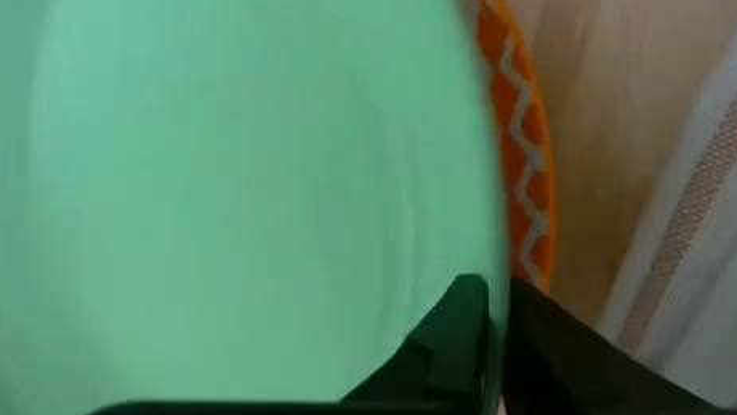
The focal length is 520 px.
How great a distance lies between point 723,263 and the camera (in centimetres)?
9.9

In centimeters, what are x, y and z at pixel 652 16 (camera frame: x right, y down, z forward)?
(7.1, -4.8, 12.2)

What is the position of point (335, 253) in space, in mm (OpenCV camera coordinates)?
(-9, 13, 150)

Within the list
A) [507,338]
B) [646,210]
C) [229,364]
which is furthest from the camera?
[229,364]

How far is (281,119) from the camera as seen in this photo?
15.3 cm

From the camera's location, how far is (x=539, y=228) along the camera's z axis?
0.127 meters

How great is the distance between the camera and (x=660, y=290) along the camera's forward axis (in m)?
0.112

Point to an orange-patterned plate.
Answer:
(526,161)

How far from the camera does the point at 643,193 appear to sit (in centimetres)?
12.7

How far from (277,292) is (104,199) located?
78 millimetres

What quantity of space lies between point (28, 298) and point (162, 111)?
9.6 cm

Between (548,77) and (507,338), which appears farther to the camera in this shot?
(548,77)

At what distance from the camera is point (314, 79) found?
145 millimetres

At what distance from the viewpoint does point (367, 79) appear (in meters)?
0.136

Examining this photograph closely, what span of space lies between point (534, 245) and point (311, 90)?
0.073 metres

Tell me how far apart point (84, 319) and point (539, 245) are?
0.561ft

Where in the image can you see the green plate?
[197,161]

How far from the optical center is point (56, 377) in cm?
20.4

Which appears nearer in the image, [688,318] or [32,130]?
[688,318]
